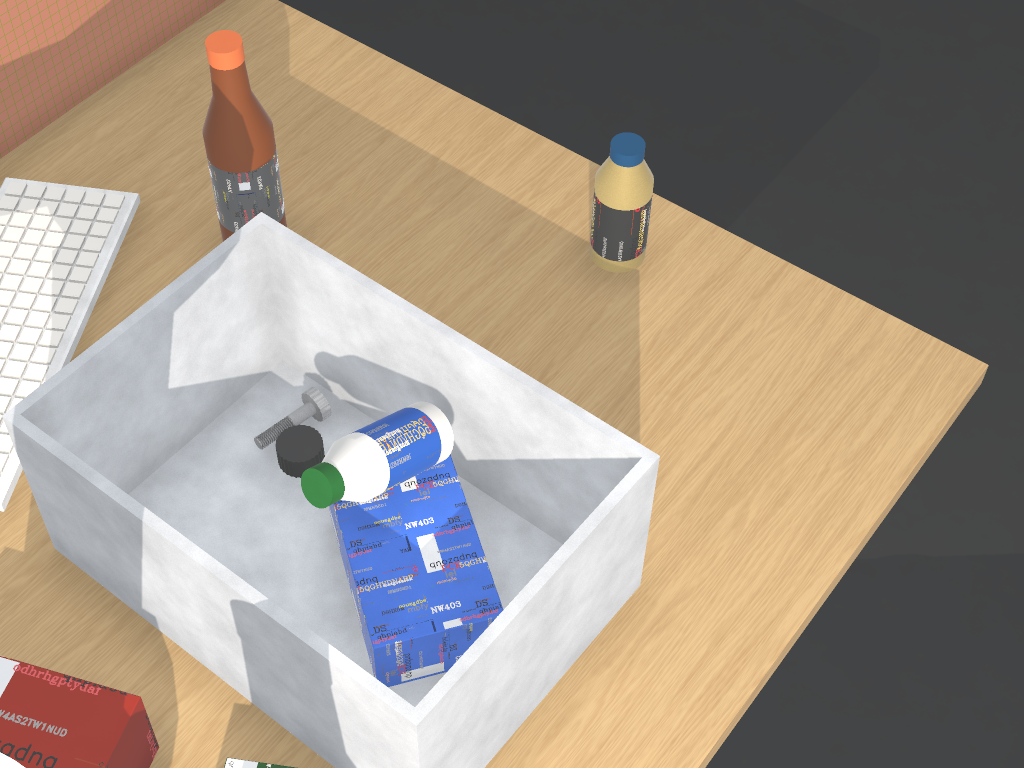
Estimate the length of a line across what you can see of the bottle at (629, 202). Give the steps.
Actual size ≈ 5.0 cm
Endpoints: (593, 199), (650, 205)
Apparent size = √((650 - 593)² + (205 - 199)²) = 57 px
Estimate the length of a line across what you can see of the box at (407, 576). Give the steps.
Actual size ≈ 10.1 cm
Endpoints: (352, 595), (483, 551)
Apparent size = √((483 - 352)² + (595 - 551)²) = 138 px
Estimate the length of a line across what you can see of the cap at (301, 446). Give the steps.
Actual size ≈ 4.1 cm
Endpoints: (279, 463), (319, 433)
Apparent size = √((319 - 279)² + (463 - 433)²) = 50 px
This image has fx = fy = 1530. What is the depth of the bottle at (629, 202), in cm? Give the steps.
Depth = focal length × actual size / apparent size = 1530 × 5.0 / 57 = 134.2 cm
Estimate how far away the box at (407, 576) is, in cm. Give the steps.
Depth = focal length × actual size / apparent size = 1530 × 10.1 / 138 = 112.0 cm
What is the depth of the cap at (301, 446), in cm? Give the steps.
Depth = focal length × actual size / apparent size = 1530 × 4.1 / 50 = 125.5 cm
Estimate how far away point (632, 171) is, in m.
1.318
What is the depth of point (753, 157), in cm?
259.1
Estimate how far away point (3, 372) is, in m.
1.293
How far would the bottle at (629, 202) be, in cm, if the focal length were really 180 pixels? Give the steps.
Depth = focal length × actual size / apparent size = 180 × 5.0 / 57 = 15.8 cm
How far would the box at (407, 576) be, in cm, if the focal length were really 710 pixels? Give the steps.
Depth = focal length × actual size / apparent size = 710 × 10.1 / 138 = 52.0 cm
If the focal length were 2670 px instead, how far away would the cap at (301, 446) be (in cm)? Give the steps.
Depth = focal length × actual size / apparent size = 2670 × 4.1 / 50 = 218.9 cm
